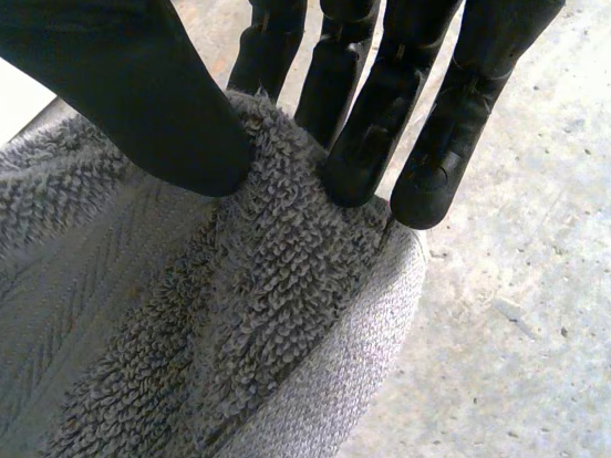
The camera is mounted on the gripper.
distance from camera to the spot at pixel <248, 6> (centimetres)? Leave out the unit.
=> 84.2
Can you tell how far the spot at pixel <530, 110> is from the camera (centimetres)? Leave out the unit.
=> 69.5
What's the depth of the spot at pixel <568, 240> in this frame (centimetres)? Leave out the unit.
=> 63.3
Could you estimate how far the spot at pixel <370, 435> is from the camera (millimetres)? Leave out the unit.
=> 605
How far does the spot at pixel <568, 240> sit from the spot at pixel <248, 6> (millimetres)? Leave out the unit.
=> 699
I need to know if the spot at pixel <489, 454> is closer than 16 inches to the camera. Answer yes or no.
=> no
